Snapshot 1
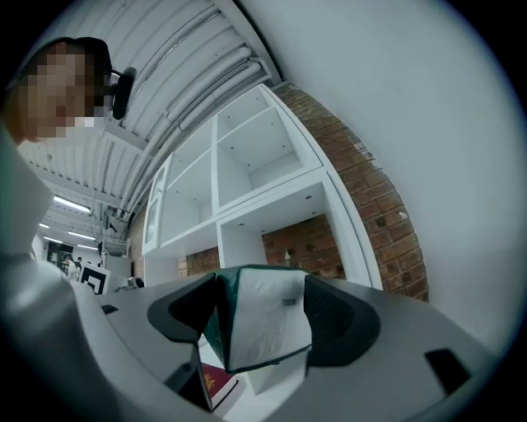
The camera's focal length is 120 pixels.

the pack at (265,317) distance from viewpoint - 2.8 in
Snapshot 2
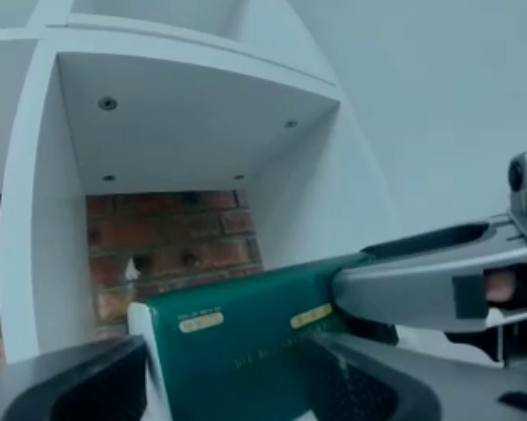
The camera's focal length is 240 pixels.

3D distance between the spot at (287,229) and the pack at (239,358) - 10.1 in
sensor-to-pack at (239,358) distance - 3.2 in
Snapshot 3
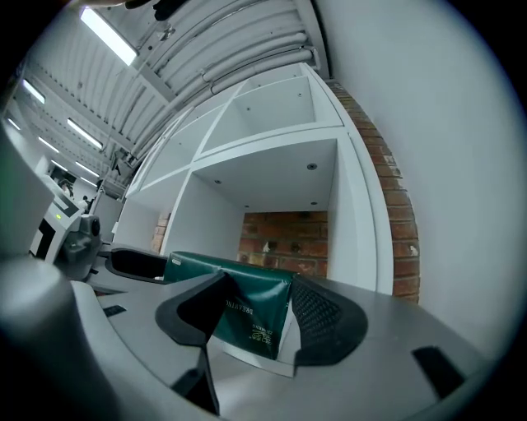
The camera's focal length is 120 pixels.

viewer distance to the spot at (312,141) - 5.5 in
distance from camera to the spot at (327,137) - 5.1 in
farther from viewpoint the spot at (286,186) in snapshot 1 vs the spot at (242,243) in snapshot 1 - the spot at (242,243) in snapshot 1
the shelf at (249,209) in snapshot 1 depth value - 11.1 in
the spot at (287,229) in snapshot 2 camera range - 13.1 in
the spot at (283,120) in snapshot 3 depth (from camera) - 15.8 in
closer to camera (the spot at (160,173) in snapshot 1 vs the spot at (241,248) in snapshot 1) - the spot at (241,248) in snapshot 1
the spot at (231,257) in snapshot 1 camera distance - 11.8 in
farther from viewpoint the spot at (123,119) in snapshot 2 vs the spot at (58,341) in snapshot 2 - the spot at (123,119) in snapshot 2
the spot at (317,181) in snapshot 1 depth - 8.8 in
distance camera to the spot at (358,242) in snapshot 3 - 3.2 in
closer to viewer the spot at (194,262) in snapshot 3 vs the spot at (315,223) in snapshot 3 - the spot at (194,262) in snapshot 3
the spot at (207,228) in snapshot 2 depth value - 17.6 in
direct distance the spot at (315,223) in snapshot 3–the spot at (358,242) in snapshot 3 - 12.8 in
